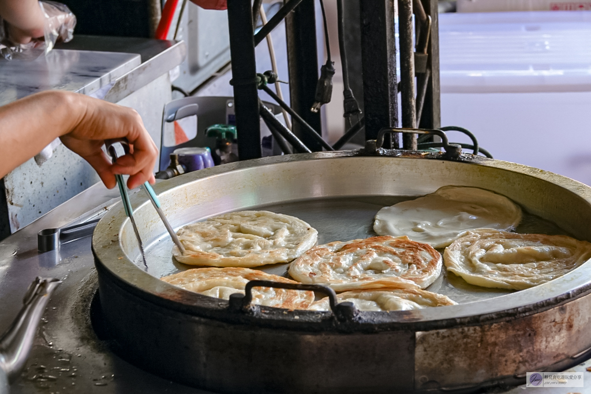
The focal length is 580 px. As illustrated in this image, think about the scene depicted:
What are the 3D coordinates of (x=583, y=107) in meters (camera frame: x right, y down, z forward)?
(1.81, -0.57, 3.64)

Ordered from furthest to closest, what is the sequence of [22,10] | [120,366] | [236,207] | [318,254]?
[22,10], [236,207], [318,254], [120,366]

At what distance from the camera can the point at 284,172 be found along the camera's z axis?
204 cm

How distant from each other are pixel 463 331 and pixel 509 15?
13.3 ft

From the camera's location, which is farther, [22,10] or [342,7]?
[22,10]

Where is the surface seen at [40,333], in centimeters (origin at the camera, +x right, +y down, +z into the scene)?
(-60, 32, 136)

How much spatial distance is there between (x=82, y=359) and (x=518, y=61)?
3.43m

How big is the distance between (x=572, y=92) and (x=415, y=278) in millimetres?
2707

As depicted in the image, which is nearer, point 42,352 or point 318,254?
point 42,352

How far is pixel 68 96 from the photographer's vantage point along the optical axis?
1.25m

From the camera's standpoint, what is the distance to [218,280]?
1448 mm

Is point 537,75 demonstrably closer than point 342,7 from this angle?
No

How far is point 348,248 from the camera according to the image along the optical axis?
1.65 meters

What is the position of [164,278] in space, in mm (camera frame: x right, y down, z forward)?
(-337, 210, 1484)

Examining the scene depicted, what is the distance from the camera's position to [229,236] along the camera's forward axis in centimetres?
179

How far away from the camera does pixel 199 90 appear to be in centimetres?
484

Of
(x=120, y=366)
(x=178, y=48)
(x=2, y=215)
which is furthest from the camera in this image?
(x=178, y=48)

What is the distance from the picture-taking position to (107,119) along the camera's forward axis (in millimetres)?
1317

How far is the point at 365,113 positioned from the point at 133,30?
2.29 m

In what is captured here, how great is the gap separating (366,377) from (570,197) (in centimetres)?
97

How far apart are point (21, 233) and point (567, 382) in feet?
5.51

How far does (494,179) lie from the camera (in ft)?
6.30

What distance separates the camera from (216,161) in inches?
119
